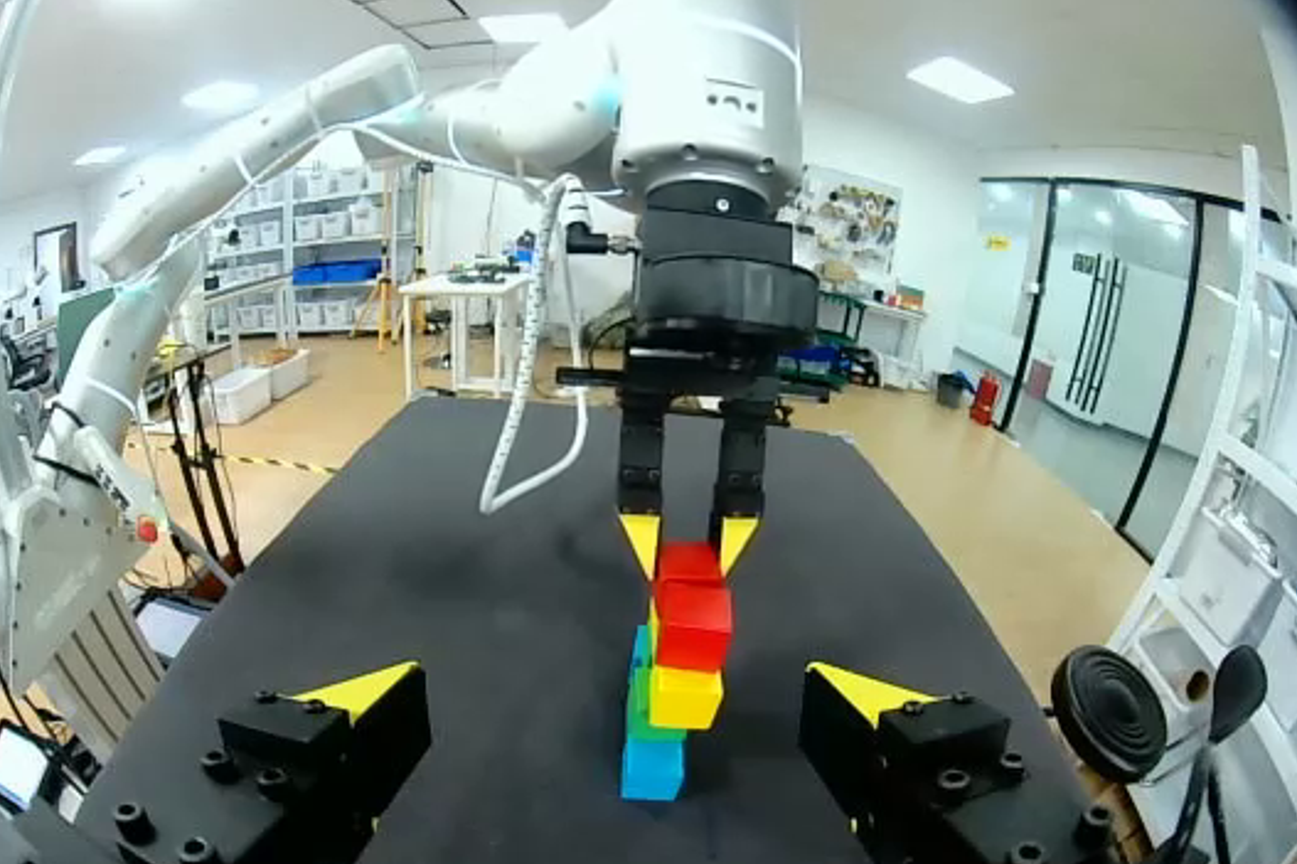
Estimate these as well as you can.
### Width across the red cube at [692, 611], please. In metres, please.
It's about 0.031 m across.

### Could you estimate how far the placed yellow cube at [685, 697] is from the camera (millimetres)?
About 225 mm.

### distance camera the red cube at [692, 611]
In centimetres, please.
Roughly 22.7 cm from the viewpoint.

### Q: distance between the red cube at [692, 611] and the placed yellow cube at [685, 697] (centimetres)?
Approximately 4.1 cm.

